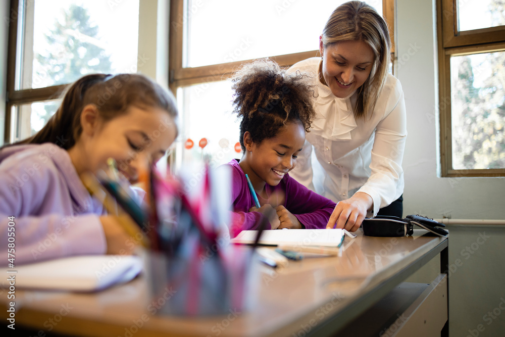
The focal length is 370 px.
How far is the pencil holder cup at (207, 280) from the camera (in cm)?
28.5
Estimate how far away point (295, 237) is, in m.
0.777
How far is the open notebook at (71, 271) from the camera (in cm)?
38.4
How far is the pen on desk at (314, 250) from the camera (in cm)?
64.7
